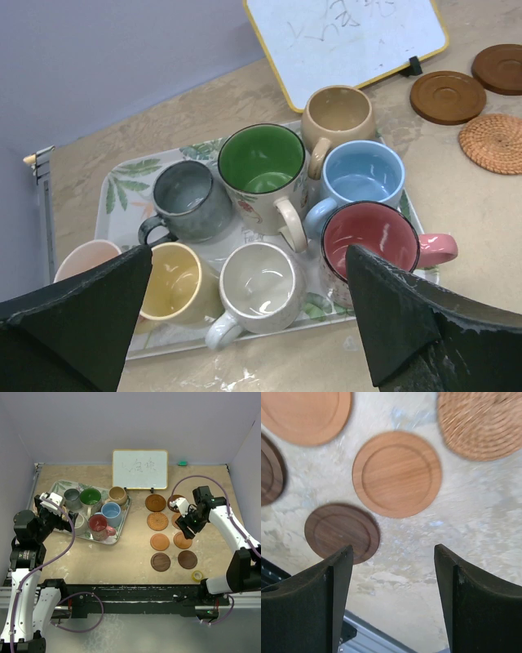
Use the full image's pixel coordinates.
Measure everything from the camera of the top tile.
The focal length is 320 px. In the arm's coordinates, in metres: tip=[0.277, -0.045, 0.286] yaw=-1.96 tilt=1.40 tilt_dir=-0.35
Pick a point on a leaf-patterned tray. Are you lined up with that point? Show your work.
Leaf-patterned tray: at (110, 196)
Spot straight below the gripper: (297, 339)
Gap right in the image ≈ -0.292 m
Gap up in the image ≈ 0.221 m
Image right, in the arm's axes = (cos(yaw), sin(yaw)) = (cos(-1.96), sin(-1.96)) = (-0.379, -0.925)
Image up, in the arm's axes = (-sin(yaw), cos(yaw)) = (0.925, -0.379)
Move = gap right × image right + gap up × image up = -0.292 × (-0.379, -0.925) + 0.221 × (0.925, -0.379) = (0.315, 0.186) m
New position = tip + move = (0.277, -0.045) + (0.315, 0.186) = (0.592, 0.141) m
Distance to move = √(0.315² + 0.186²) = 0.366 m
Lined up (within 0.02 m)? 0.366 ≥ 0.02, so no
